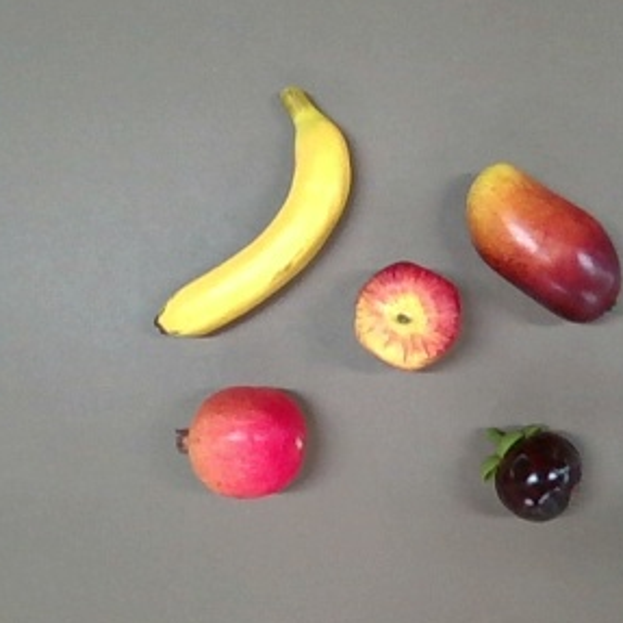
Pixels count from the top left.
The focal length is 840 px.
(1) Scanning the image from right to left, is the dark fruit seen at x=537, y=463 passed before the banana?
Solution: yes
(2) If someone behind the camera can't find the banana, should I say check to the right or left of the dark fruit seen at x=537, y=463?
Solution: left
